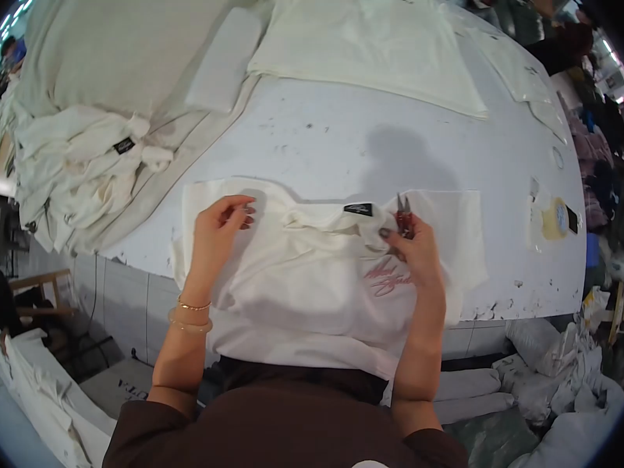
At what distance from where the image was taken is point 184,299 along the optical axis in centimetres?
27.4

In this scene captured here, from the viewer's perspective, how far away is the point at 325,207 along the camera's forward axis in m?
0.37

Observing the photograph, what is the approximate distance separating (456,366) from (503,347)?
481mm

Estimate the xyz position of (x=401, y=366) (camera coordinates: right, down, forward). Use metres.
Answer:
(0.154, 0.225, 0.342)

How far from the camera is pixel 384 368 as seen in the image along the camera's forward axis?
402 mm

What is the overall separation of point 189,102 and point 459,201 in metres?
0.57

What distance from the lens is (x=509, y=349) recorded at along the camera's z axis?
111.4cm

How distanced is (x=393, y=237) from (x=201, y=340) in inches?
12.78

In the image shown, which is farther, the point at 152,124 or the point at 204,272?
the point at 152,124

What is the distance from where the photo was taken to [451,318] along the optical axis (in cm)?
39.7

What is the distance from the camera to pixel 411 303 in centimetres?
38.9

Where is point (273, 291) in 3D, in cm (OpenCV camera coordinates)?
(-6.1, 9.2, 37.2)

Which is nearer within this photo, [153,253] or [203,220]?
[203,220]

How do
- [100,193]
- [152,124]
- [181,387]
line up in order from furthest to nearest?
[152,124]
[100,193]
[181,387]

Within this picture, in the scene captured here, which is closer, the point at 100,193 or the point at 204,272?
the point at 204,272

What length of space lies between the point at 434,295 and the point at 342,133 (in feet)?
1.05

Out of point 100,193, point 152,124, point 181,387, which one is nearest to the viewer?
point 181,387

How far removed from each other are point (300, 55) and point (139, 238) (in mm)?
509

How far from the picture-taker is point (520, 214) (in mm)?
420

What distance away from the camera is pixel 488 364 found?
1.03m

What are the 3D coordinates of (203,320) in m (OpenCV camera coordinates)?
(-0.157, 0.127, 0.306)

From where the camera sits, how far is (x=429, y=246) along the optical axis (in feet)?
1.07

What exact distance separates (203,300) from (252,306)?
0.10m
